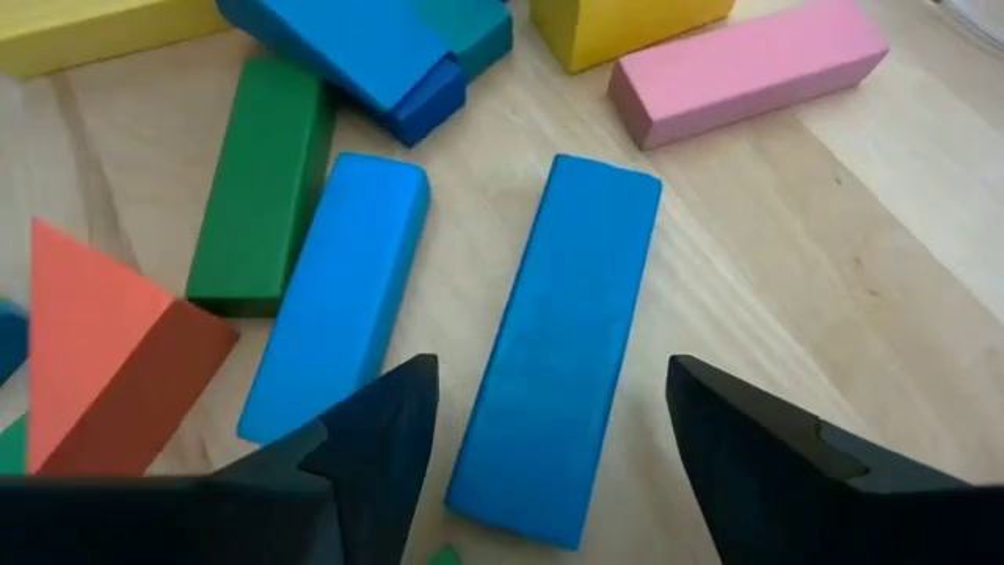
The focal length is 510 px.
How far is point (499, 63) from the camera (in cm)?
16.4
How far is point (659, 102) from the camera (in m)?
0.140
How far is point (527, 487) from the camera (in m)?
0.108
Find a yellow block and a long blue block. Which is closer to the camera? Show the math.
Yellow block: pixel (60, 33), depth ≈ 15.5 cm
Long blue block: pixel (524, 471), depth ≈ 11.0 cm
Depths: 11.0 < 15.5
Answer: long blue block
